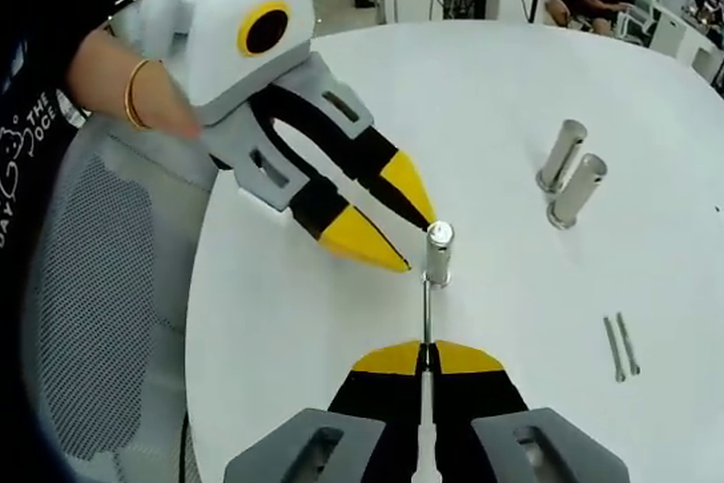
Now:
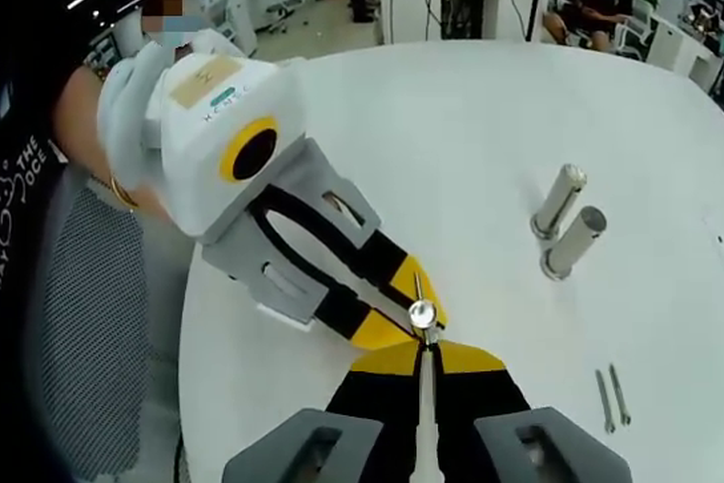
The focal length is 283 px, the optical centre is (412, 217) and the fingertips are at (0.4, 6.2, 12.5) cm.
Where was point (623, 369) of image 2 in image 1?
[630, 320]
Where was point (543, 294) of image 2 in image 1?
[548, 241]
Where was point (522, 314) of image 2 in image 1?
[530, 259]
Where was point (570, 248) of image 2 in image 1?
[574, 197]
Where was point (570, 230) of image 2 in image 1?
[573, 178]
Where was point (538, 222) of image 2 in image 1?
[543, 177]
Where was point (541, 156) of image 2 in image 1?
[543, 120]
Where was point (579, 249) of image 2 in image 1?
[583, 197]
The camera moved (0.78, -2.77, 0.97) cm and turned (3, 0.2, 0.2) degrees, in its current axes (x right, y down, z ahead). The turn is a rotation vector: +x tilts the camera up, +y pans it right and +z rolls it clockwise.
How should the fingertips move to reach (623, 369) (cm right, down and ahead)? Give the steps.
In image 1: (630, 320)
Lens distortion: too large to triangulate
Estimated depth ≈ 14.2 cm
Right of the camera ≈ 15.6 cm
Down from the camera ≈ 11.2 cm
From the fingertips = (right, down, depth) - fingertips = (15.6, 11.2, 14.2) - (0.4, 6.2, 12.5) = (15.2, 5.0, 1.7) cm
Would closing now pinch that exact spot? no
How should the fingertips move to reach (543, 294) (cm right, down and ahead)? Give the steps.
In image 1: (548, 241)
Lens distortion: too large to triangulate
Estimated depth ≈ 18.3 cm
Right of the camera ≈ 9.4 cm
Down from the camera ≈ 5.6 cm
From the fingertips = (right, down, depth) - fingertips = (9.4, 5.6, 18.3) - (0.4, 6.2, 12.5) = (9.0, -0.6, 5.8) cm
Would closing now pinch that exact spot? no
